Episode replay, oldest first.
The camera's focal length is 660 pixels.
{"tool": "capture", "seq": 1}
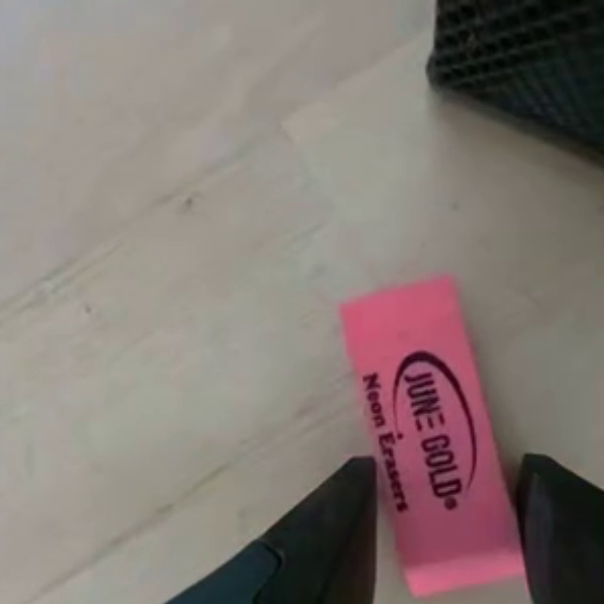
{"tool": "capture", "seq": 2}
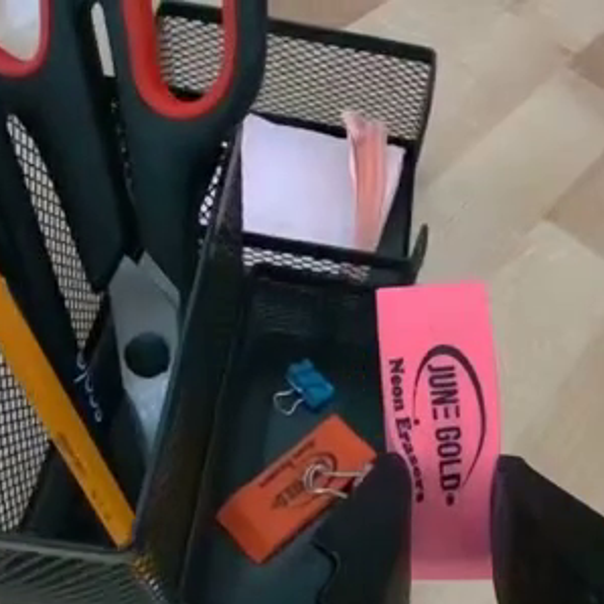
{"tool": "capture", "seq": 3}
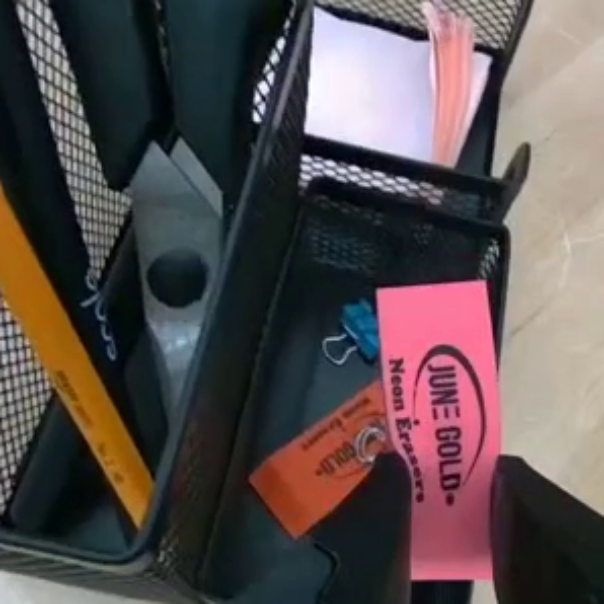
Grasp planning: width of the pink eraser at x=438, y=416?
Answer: 1.9 cm
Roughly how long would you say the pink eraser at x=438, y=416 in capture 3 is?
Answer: 5.0 cm
